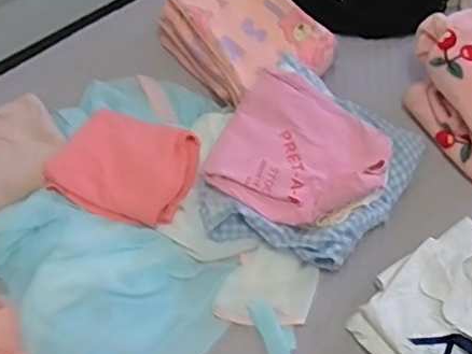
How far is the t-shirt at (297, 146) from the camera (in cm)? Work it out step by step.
Endpoints: (241, 100), (381, 188)
Real span ≈ 23.9 cm
Apparent span = sqrt((381 - 241)^2 + (188 - 100)^2) = 165 px
Focal length ≈ 640 px
Distance = focal length * real span / apparent span = 640 * 23.9 / 165 = 92.7 cm
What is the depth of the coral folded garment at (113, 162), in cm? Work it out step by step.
Endpoints: (56, 152), (192, 187)
Real span ≈ 20.9 cm
Apparent span = sqrt((192 - 56)^2 + (187 - 152)^2) = 140 px
Distance = focal length * real span / apparent span = 640 * 20.9 / 140 = 95.5 cm
